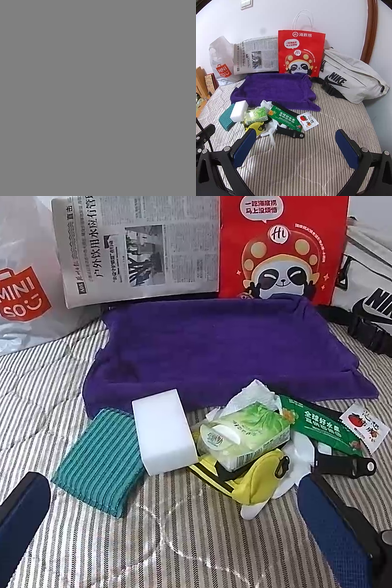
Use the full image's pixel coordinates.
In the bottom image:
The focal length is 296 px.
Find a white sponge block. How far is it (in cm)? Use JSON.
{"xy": [164, 432], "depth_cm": 27.7}
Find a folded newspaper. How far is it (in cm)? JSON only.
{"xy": [136, 241], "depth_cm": 43.8}
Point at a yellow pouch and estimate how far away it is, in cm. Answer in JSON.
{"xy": [257, 477], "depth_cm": 24.2}
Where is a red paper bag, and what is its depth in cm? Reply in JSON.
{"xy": [281, 234], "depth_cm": 42.8}
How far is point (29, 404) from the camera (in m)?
0.387
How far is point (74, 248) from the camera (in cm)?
41.7
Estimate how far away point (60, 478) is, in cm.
28.7
